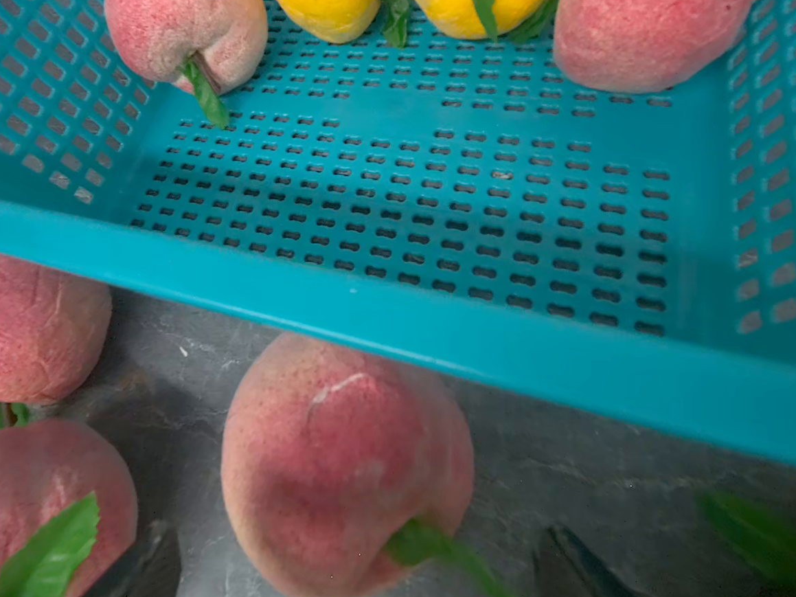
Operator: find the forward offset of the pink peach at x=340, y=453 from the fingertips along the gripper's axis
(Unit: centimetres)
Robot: Along where the gripper points, the separation between its tips and the pink peach at x=340, y=453 is 1.4 cm.
